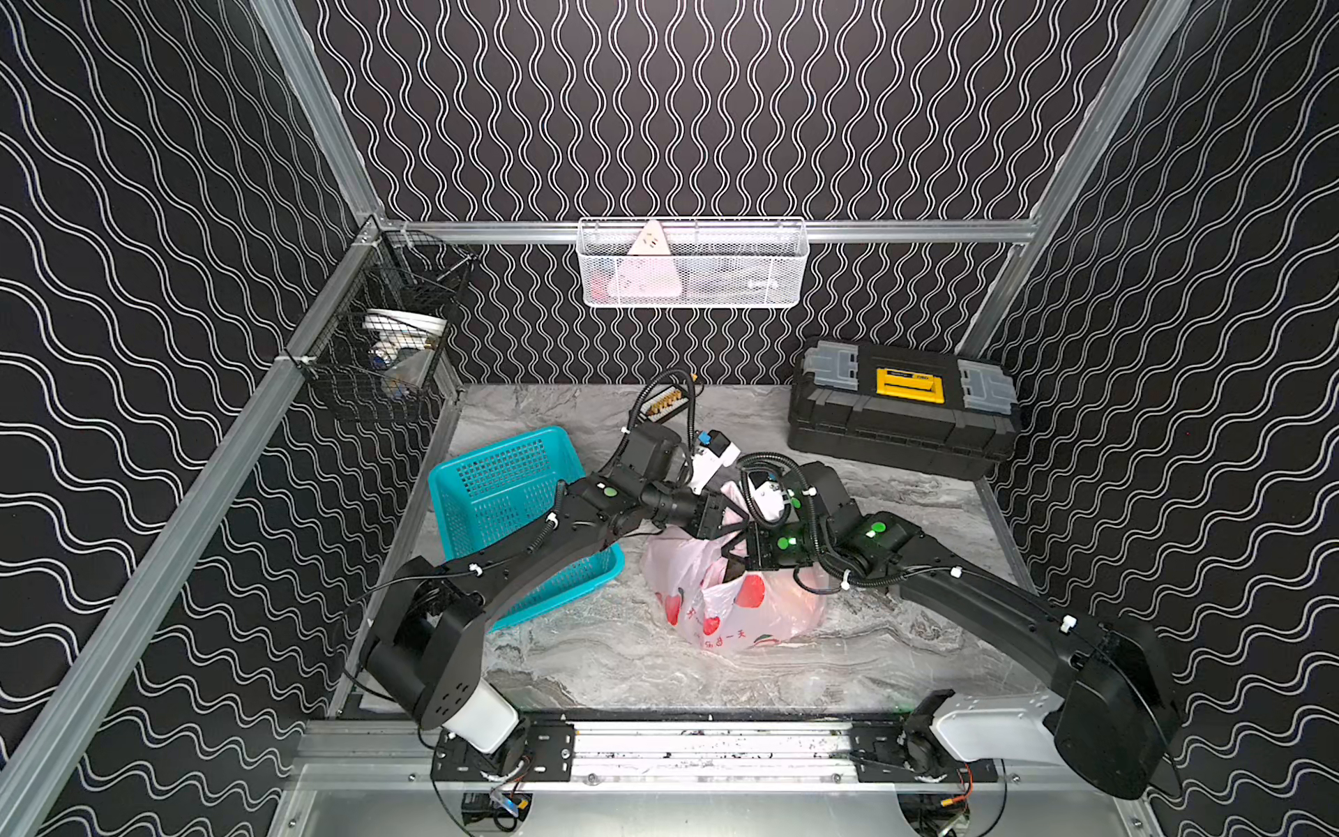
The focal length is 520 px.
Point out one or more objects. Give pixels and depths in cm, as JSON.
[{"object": "black yellow toolbox", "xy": [968, 406], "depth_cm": 95.5}, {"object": "pink triangular card", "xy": [632, 277], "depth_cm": 88.9}, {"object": "aluminium base rail", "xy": [648, 755], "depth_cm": 76.9}]
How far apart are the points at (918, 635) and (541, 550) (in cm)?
68.1
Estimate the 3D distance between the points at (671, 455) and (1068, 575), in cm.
72.8
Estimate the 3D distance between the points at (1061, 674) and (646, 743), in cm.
56.0
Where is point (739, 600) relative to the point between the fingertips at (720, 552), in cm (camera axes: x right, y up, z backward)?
3.0, -7.4, 0.0
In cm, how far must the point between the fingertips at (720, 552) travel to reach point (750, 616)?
10.7
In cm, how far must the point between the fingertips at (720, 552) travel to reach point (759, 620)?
11.4
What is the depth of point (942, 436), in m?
0.97
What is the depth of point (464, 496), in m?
1.00
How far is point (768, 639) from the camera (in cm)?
80.2
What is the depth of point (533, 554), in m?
0.51
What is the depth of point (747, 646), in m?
0.80
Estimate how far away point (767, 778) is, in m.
0.75
